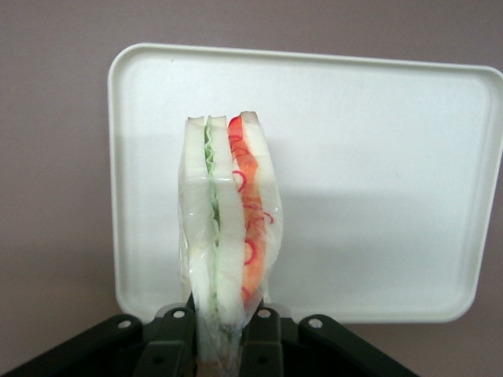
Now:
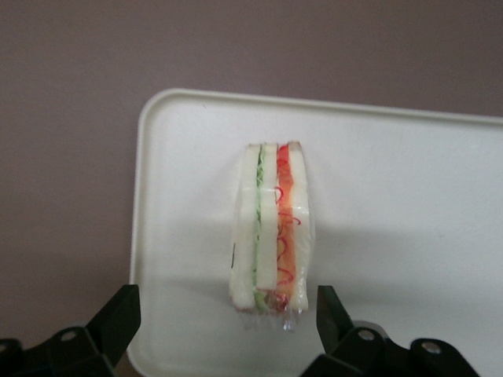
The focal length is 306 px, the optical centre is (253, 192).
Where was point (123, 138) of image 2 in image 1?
[93, 96]
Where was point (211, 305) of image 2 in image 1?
hidden
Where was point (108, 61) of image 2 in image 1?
[67, 14]
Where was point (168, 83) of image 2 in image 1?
[133, 37]
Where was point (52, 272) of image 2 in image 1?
[36, 231]
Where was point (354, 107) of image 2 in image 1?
[317, 56]
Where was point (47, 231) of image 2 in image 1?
[26, 192]
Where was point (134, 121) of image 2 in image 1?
[102, 78]
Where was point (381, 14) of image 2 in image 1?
out of view
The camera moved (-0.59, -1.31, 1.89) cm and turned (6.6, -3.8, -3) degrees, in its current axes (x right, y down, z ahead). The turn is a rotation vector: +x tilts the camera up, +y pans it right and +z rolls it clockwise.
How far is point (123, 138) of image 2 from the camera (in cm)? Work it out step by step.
Match in image 1: (93, 96)
Lens distortion: small
Corrected for the turn = (93, 96) rotated by (-6.6, 3.8, 3) degrees = (126, 129)
Disparity in y = 129 - 138 = -9 px, too small to triangulate
Depth ≈ 27.6 cm
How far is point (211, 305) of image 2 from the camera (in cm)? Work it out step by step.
Match in image 1: hidden, so can't triangulate
Depth ≈ 28.3 cm
